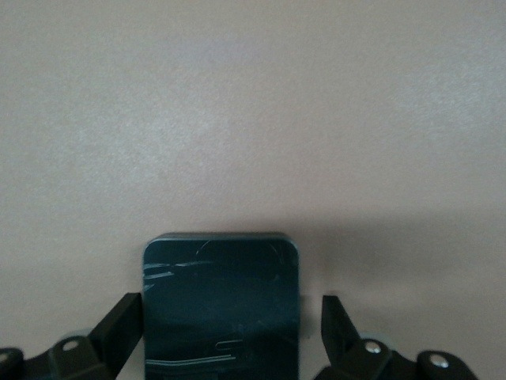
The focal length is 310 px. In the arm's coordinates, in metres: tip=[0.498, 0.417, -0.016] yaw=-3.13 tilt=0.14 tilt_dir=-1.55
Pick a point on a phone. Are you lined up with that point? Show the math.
Phone: pixel (222, 313)
Spot straight below the gripper: (234, 302)
Gap right in the image: about -0.004 m
Gap up in the image: about 0.003 m
Image right, in the arm's axes = (cos(yaw), sin(yaw)) = (cos(-3.13), sin(-3.13)) = (-1.000, -0.012)
Image up, in the arm's axes = (-sin(yaw), cos(yaw)) = (0.012, -1.000)
Move = gap right * image right + gap up * image up = -0.004 * (-1.000, -0.012) + 0.003 * (0.012, -1.000) = (0.004, -0.003) m
New position = tip + move = (0.498, 0.417) + (0.004, -0.003) = (0.502, 0.414) m
Length of the move = sqrt(0.004^2 + (-0.003)^2) = 0.005 m
Lined up (within 0.02 m)? 0.005 < 0.02, so yes
